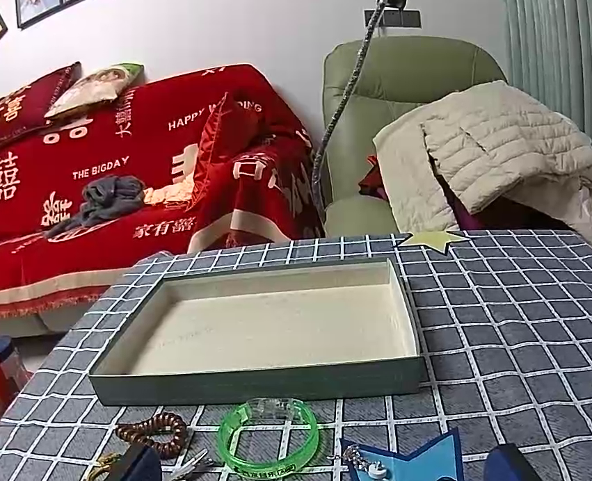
Say which is more distant from the camera: the surface at (x=348, y=156) or the surface at (x=355, y=479). Answer in a sentence. Answer: Checking the surface at (x=348, y=156) against the surface at (x=355, y=479), the farther from the camera turns out to be the surface at (x=348, y=156).
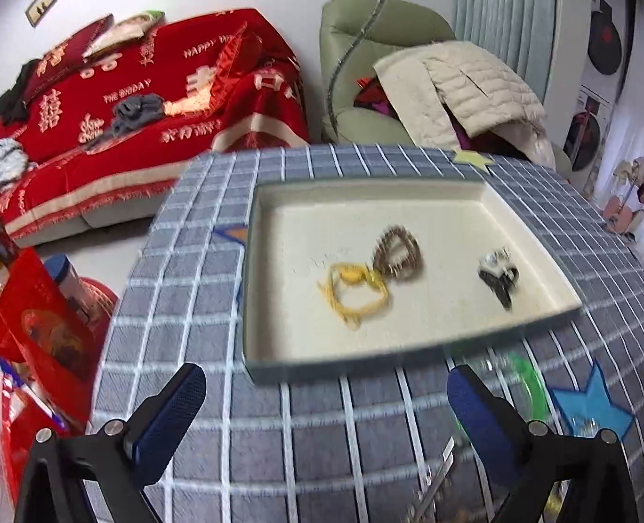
Say which is more distant from the camera: the surface at (x=396, y=137) or the surface at (x=354, y=332). Answer in a sentence. Answer: Checking the surface at (x=396, y=137) against the surface at (x=354, y=332), the farther from the camera turns out to be the surface at (x=396, y=137).
